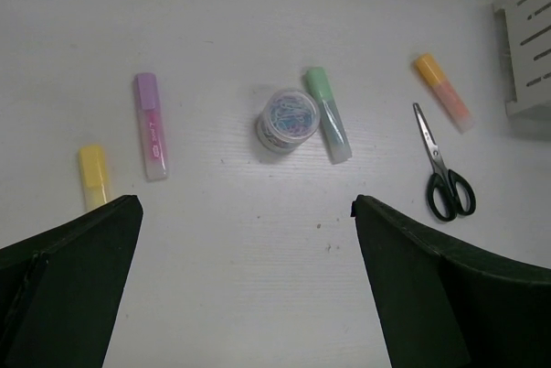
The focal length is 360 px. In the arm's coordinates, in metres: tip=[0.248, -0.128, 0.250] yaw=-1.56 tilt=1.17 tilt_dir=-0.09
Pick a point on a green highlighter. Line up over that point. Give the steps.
Green highlighter: at (318, 85)
Spot straight below the gripper: (206, 239)
Offset right in the picture ≈ 0.126 m
Offset up in the picture ≈ 0.180 m
Picture right, in the arm's axes = (cos(yaw), sin(yaw)) = (cos(-1.56), sin(-1.56)) = (0.011, -1.000)
Picture up, in the arm's axes = (-sin(yaw), cos(yaw)) = (1.000, 0.011)
Move = offset right * picture right + offset up * picture up = 0.126 * (0.011, -1.000) + 0.180 * (1.000, 0.011) = (0.181, -0.124) m
Goal = tip + move = (0.248, -0.128) + (0.181, -0.124) = (0.429, -0.252) m
Distance to move = sqrt(0.181^2 + (-0.124)^2) = 0.219 m
Lined up before the move (within 0.02 m)? 0.219 >= 0.02, so no
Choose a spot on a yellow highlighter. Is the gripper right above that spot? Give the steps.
Yellow highlighter: at (92, 160)
Spot straight below the gripper: (206, 239)
Offset right in the picture ≈ -0.117 m
Offset up in the picture ≈ 0.075 m
Picture right, in the arm's axes = (cos(yaw), sin(yaw)) = (cos(-1.56), sin(-1.56)) = (0.011, -1.000)
Picture up, in the arm's axes = (-sin(yaw), cos(yaw)) = (1.000, 0.011)
Move = offset right * picture right + offset up * picture up = -0.117 * (0.011, -1.000) + 0.075 * (1.000, 0.011) = (0.074, 0.118) m
Goal = tip + move = (0.248, -0.128) + (0.074, 0.118) = (0.322, -0.010) m
Distance to move = sqrt(0.074^2 + 0.118^2) = 0.139 m
Lined up (within 0.02 m)? 0.139 >= 0.02, so no
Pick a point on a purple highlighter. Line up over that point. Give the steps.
Purple highlighter: at (145, 82)
Spot straight below the gripper: (206, 239)
Offset right in the picture ≈ -0.072 m
Offset up in the picture ≈ 0.164 m
Picture right, in the arm's axes = (cos(yaw), sin(yaw)) = (cos(-1.56), sin(-1.56)) = (0.011, -1.000)
Picture up, in the arm's axes = (-sin(yaw), cos(yaw)) = (1.000, 0.011)
Move = offset right * picture right + offset up * picture up = -0.072 * (0.011, -1.000) + 0.164 * (1.000, 0.011) = (0.163, 0.074) m
Goal = tip + move = (0.248, -0.128) + (0.163, 0.074) = (0.411, -0.054) m
Distance to move = sqrt(0.163^2 + 0.074^2) = 0.179 m
Lined up before the move (within 0.02 m)? 0.179 >= 0.02, so no
